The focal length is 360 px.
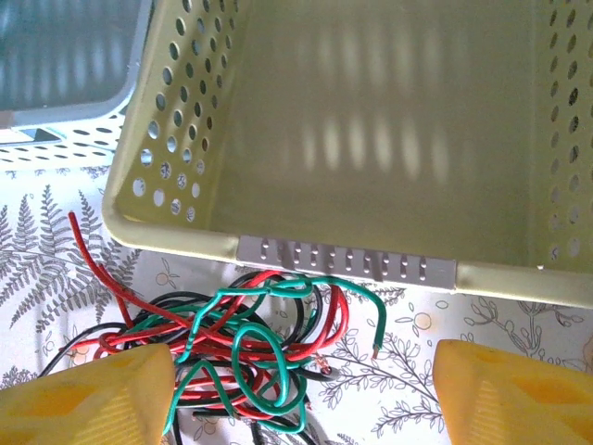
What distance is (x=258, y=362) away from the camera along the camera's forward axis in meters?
0.181

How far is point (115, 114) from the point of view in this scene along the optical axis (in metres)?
0.173

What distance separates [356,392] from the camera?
0.194 metres

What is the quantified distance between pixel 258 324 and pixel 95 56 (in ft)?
0.832

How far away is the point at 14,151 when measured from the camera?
23.2 centimetres

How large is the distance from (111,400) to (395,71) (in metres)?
0.232

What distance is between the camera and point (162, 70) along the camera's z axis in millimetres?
177

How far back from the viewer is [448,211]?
20.5 cm

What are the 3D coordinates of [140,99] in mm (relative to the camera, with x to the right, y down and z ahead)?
(-73, -57, 166)

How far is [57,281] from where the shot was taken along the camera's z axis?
0.801ft

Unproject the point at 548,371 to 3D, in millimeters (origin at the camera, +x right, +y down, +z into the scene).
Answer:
(50, 30, 71)

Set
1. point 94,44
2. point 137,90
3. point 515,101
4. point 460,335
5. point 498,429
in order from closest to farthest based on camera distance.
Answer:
point 498,429 < point 137,90 < point 460,335 < point 515,101 < point 94,44

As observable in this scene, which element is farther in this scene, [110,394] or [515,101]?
[515,101]

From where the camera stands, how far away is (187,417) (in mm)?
207

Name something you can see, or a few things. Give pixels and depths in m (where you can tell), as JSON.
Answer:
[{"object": "yellow basket", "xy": [371, 139], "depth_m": 0.224}, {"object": "cables", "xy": [236, 357]}]

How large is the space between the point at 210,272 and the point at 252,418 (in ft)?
0.285

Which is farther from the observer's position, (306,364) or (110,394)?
(306,364)

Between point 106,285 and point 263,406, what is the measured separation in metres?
0.127
